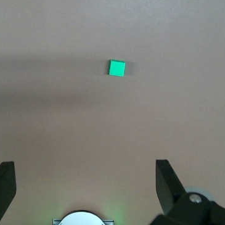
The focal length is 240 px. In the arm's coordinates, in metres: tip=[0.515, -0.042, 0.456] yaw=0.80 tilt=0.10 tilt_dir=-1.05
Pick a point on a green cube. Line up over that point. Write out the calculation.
Green cube: pixel (117, 68)
Where the gripper would land: (100, 64)
Error right in the picture ≈ 0.041 m
Error up in the picture ≈ -0.006 m
Picture right, in the arm's axes = (cos(yaw), sin(yaw)) = (cos(0.80), sin(0.80)) = (0.697, 0.717)
Picture up, in the arm's axes = (-sin(yaw), cos(yaw)) = (-0.717, 0.697)
Move = error right × picture right + error up × picture up = 0.041 × (0.697, 0.717) + (-0.006) × (-0.717, 0.697) = (0.033, 0.025) m
Target = tip + move = (0.515, -0.042) + (0.033, 0.025) = (0.548, -0.017) m
Length of the move = √(0.033² + 0.025²) = 0.041 m
Lined up before moving (within 0.02 m)? 0.041 ≥ 0.02, so no
